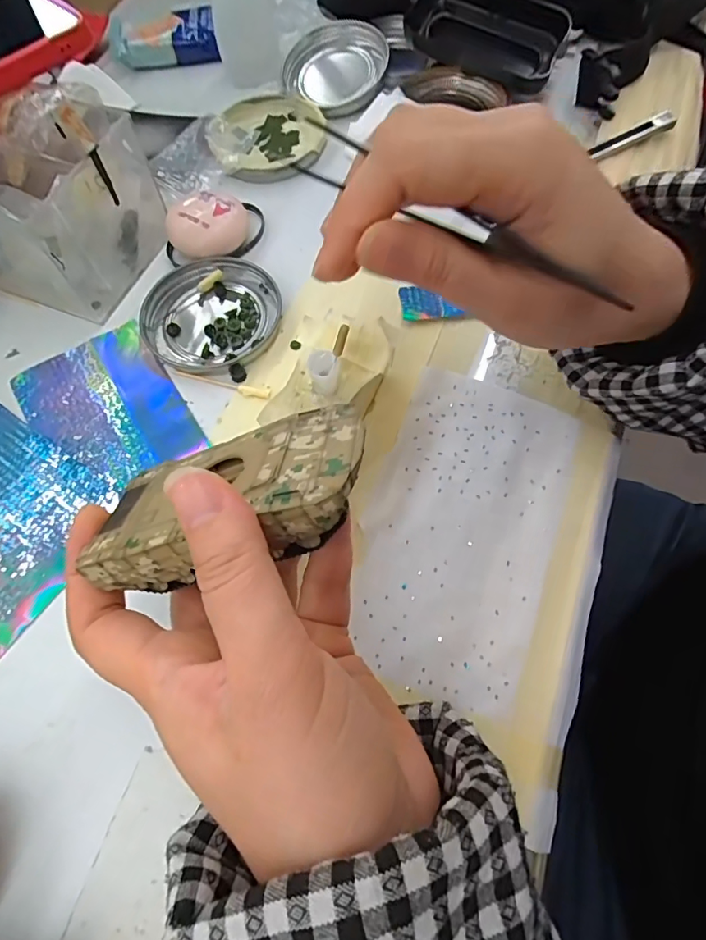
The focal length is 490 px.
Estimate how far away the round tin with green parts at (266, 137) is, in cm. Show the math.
Endpoints: (207, 137), (326, 137)
True size ≈ 8.4 cm
Size in pixels = 326 - 207 = 119 px
Distance = focal length * true size / size in pixels = 490 * 8.4 / 119 = 34.6 cm
